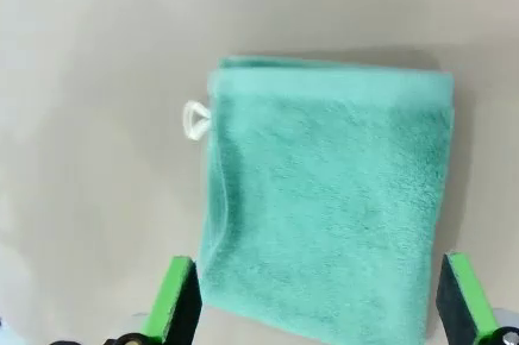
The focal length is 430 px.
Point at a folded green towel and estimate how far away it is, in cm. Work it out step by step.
Pixel: (333, 199)
Endpoints: (311, 337), (334, 63)
Apparent span = √((334 − 311)² + (337 − 63)²) = 275 px
True span ≈ 18.4 cm
Depth = focal length × true span ÷ apparent span = 430 × 18.4 ÷ 275 = 28.8 cm
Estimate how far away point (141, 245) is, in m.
0.40
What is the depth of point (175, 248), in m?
0.37
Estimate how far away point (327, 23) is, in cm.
28.9
